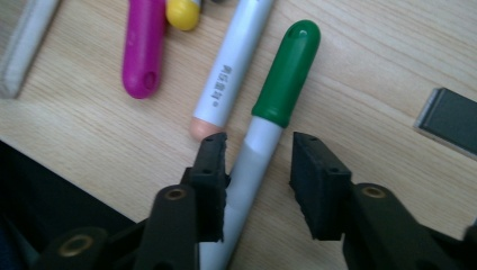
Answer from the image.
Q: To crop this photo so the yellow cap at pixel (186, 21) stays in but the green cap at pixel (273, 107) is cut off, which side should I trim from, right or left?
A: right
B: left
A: A
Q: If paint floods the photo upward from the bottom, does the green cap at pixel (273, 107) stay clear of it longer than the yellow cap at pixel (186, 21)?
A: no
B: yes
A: A
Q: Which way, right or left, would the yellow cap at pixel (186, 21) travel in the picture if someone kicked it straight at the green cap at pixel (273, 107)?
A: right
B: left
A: A
